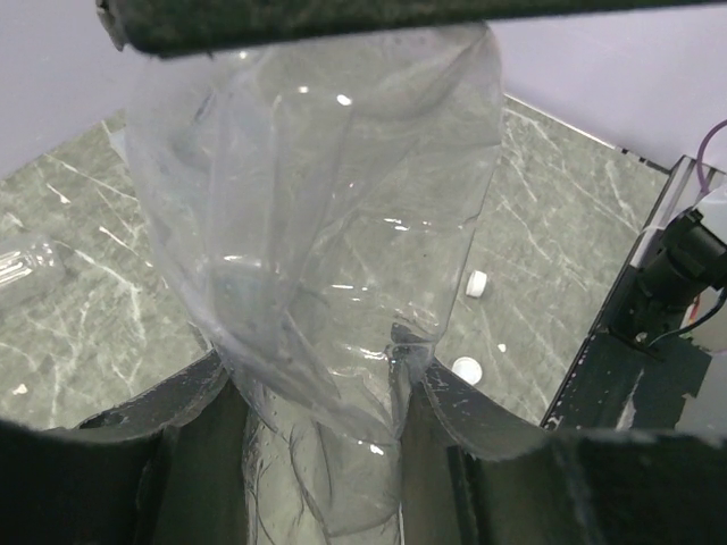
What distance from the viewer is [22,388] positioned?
1.556 feet

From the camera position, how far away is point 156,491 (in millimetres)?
58

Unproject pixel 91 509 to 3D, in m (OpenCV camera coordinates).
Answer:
(-0.028, 0.025, 0.050)

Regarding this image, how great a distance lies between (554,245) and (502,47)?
1.291ft

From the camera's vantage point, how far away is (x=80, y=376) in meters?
0.487

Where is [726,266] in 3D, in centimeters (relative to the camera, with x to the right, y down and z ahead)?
(36.6, -0.6, 49.8)

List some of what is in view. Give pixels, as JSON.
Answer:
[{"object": "crumpled bottle", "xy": [315, 204]}]

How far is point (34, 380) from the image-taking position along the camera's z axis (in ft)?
1.573

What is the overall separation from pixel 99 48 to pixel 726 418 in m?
0.882

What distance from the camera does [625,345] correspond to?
568 millimetres

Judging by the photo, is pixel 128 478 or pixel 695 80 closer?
pixel 128 478

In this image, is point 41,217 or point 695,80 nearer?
point 41,217

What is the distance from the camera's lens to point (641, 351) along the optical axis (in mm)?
565

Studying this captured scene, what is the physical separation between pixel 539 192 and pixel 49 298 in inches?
25.12

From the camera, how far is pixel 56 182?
626 mm

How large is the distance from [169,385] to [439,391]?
0.051 m

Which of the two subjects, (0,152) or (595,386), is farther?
(0,152)

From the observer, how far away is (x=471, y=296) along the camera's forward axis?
58.9 centimetres
